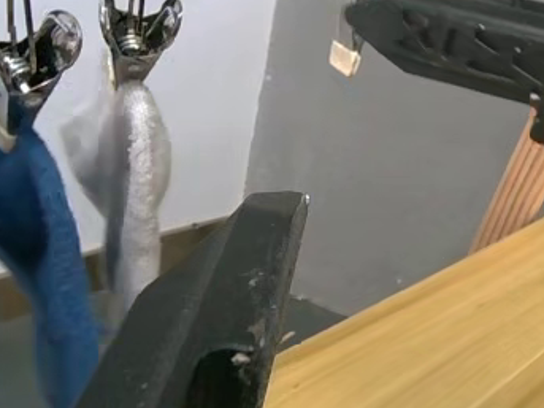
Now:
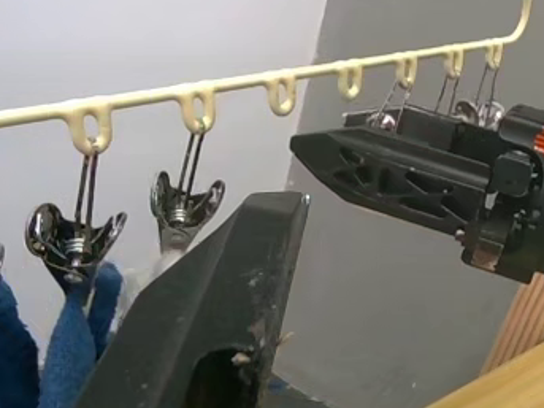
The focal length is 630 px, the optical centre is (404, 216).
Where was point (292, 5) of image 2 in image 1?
out of view
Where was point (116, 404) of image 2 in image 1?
on the gripper
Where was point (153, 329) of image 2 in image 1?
on the gripper
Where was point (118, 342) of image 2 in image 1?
on the gripper
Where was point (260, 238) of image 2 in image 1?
on the gripper
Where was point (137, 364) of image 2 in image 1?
on the gripper
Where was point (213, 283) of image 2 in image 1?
on the gripper
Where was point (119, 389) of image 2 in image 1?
on the gripper
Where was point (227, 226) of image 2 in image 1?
on the gripper
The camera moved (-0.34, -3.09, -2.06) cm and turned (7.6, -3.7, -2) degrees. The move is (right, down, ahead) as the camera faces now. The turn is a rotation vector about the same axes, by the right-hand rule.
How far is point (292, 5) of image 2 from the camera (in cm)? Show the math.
Same point in image 1: out of view, so can't triangulate
Estimated depth ~ 90.6 cm
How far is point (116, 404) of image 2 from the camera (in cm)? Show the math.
Same point in image 1: it moves with the camera, so can't triangulate
Estimated depth ~ 5.7 cm
